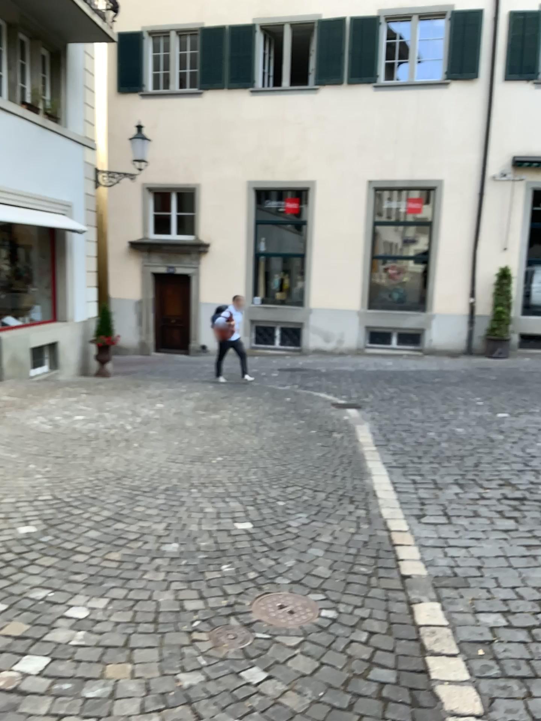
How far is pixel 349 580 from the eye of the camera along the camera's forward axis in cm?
301

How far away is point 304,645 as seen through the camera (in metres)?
2.43

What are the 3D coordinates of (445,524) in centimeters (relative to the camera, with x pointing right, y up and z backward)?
(109, -104, -379)

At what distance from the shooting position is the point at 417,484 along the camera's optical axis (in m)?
4.61

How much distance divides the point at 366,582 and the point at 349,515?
96cm

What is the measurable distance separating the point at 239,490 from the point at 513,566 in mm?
1944

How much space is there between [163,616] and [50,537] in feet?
3.62

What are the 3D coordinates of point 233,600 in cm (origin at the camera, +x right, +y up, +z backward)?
(-17, -110, -276)

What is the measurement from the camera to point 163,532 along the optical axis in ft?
11.6

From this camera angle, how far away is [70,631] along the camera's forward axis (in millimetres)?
2445

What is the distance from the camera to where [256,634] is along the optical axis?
2490 mm

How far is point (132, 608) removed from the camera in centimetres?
264

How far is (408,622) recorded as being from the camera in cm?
262

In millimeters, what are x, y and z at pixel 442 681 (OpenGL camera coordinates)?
(628, -1190, -2225)

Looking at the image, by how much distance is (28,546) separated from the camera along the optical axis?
324 cm
